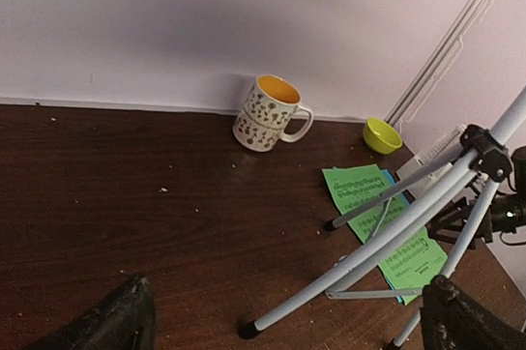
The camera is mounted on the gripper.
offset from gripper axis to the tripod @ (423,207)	Right by 11.6 centimeters, down by 8.1 centimeters.
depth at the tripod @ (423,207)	26.0 centimeters.
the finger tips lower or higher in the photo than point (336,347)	Higher.
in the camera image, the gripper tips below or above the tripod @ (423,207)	Below.
